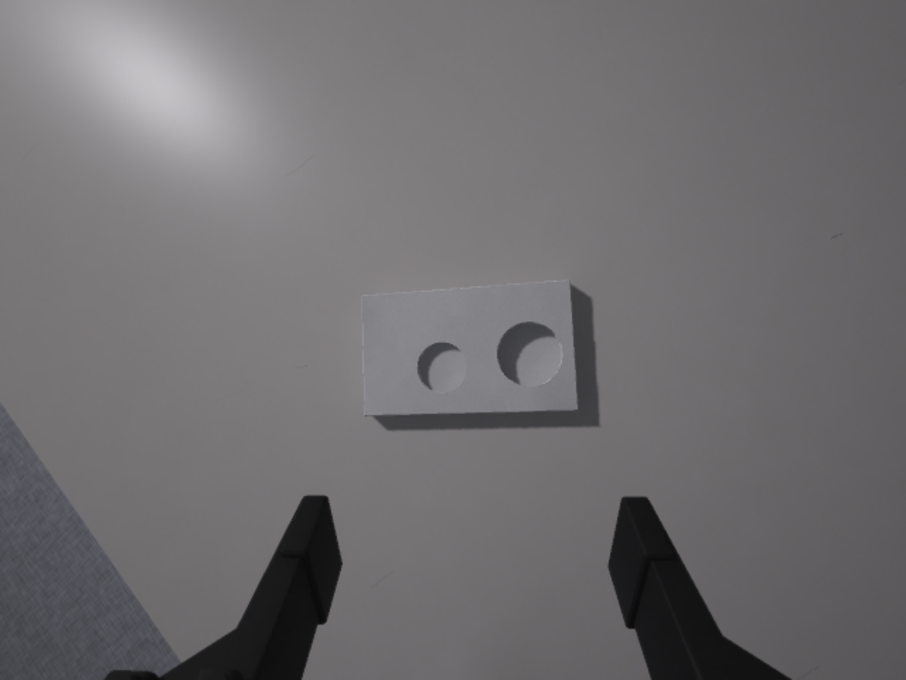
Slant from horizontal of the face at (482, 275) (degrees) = 0
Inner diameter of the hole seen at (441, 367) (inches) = 0.9
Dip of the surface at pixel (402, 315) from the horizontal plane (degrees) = 0
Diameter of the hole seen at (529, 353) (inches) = 1.1
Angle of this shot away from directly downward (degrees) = 11
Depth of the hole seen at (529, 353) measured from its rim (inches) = 0.3
